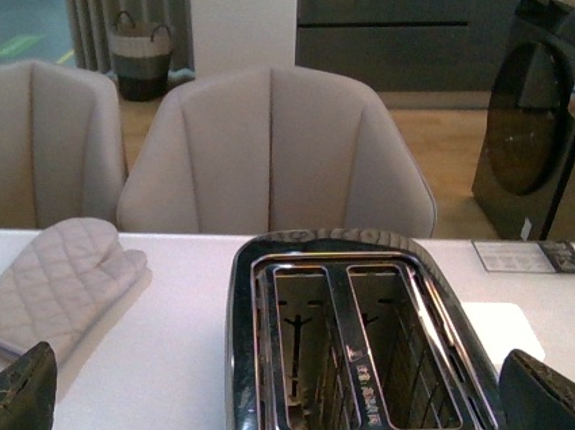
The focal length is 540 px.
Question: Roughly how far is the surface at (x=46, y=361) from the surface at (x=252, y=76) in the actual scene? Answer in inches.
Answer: Around 33.7 in, point to point.

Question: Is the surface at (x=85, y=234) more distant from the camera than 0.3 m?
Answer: Yep

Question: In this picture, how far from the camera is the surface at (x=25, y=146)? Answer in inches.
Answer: Somewhere near 37.6 in.

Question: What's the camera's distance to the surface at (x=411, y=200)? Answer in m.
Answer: About 0.857 m.

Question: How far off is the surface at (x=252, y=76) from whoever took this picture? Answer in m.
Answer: 0.905 m from the camera.

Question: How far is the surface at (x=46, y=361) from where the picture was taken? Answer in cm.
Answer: It's about 8.9 cm away.

